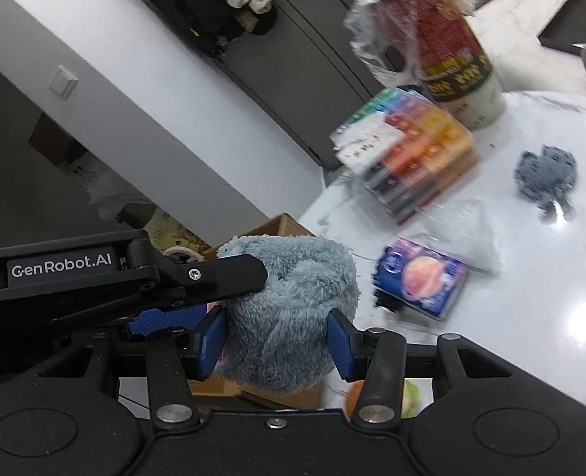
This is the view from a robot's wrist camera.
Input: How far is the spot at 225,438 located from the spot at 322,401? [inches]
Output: 11.1 inches
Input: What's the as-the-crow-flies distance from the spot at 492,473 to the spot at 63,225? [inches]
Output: 103.2 inches
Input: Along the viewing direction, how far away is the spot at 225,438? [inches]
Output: 2.0 inches
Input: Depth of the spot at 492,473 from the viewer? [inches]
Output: 1.5 inches
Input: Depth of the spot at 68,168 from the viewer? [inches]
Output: 99.6 inches
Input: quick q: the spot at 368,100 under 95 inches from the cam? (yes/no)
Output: yes
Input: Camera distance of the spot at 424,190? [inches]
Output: 14.1 inches
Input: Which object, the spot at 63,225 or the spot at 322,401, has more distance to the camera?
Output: the spot at 63,225
